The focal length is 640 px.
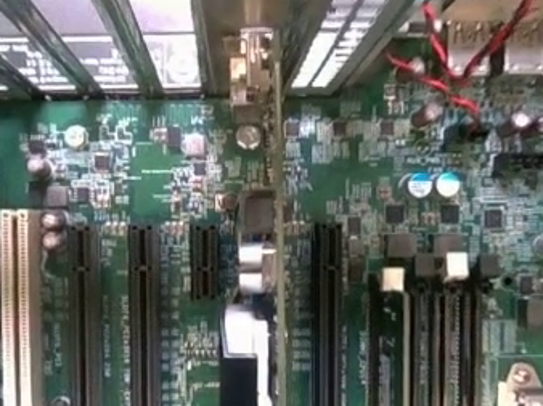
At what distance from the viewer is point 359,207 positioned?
217mm

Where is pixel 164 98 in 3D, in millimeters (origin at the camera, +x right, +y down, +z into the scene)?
(-36, -35, 214)

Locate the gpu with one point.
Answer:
(243, 357)

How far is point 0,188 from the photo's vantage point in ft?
0.677

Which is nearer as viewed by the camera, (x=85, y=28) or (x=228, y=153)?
(x=85, y=28)

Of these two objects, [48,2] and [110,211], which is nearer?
[48,2]

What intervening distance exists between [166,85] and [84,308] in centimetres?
7.8

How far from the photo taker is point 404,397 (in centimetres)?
21.4

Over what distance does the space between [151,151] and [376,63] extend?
7.9 cm

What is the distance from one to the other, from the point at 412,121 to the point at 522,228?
0.172ft

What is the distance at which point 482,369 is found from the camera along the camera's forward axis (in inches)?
8.61

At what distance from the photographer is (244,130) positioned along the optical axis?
214 millimetres

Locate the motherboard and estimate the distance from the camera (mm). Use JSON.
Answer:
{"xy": [466, 241], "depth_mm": 220}

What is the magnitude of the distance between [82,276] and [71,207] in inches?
0.93

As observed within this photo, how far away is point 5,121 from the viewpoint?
0.208 meters

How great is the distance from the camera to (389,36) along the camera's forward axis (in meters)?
0.161

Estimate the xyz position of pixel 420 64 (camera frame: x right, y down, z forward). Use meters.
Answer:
(0.045, -0.042, 0.206)

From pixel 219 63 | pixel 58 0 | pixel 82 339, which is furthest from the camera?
pixel 82 339

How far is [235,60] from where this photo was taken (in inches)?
6.92
